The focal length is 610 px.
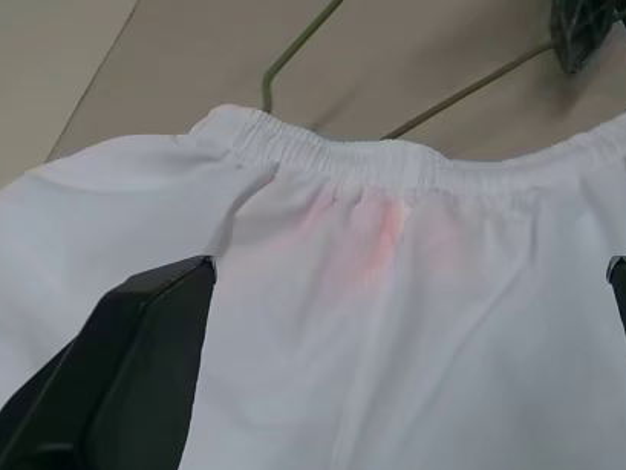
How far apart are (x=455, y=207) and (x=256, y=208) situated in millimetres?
101

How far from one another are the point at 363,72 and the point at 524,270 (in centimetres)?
19.8

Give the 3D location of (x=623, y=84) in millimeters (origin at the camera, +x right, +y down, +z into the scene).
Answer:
(181, -88, 344)

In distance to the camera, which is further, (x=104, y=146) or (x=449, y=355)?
(x=104, y=146)

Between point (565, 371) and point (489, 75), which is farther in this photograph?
point (489, 75)

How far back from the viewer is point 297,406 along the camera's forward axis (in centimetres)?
23.8

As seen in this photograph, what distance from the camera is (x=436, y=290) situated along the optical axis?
0.264 m

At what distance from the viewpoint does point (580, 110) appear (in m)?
0.337

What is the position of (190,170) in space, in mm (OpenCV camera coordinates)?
(-67, -36, 342)

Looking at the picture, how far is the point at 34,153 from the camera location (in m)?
0.421

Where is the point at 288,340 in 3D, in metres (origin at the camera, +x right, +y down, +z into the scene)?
(-0.010, 0.045, 0.259)

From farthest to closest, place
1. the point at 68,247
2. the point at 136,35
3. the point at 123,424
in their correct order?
the point at 136,35 > the point at 68,247 > the point at 123,424

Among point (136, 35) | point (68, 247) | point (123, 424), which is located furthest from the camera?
point (136, 35)

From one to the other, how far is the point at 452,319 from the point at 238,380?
0.093m

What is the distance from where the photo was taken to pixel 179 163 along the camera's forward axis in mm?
342

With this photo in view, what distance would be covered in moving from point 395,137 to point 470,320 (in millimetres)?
140

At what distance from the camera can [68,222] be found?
0.326 metres

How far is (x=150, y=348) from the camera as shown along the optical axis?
7.6 centimetres

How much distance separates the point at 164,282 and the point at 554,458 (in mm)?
176

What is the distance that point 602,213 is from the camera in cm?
27.6

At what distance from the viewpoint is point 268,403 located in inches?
9.50

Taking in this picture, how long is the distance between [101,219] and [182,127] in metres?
0.105

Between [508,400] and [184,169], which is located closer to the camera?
[508,400]
